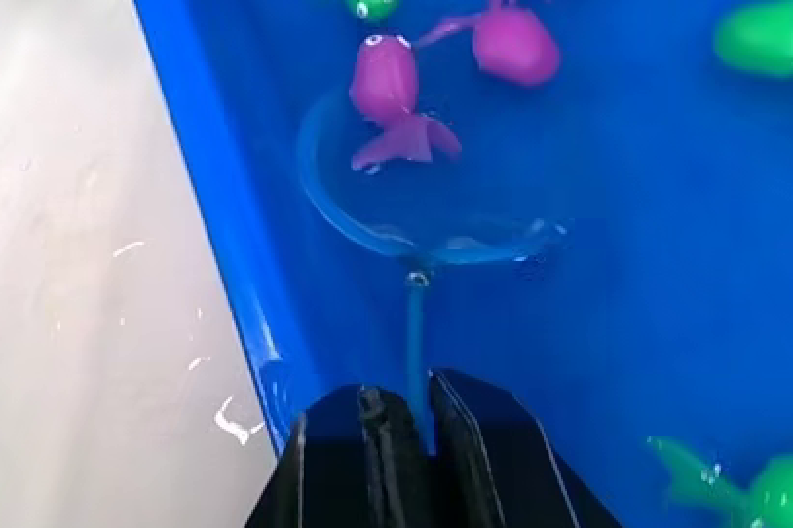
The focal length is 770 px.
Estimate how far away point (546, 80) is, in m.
0.18
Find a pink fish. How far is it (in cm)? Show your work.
Position in the image: (392, 88)
Endpoints: (391, 35), (406, 159)
Span in pixels = sqrt((406 - 391)^2 + (159 - 35)^2) = 125 px
Actual span: about 3.1 cm
Depth = focal length * actual span / span in pixels = 770 * 3.1 / 125 = 19.1 cm
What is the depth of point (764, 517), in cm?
13.4
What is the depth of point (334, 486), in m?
0.07
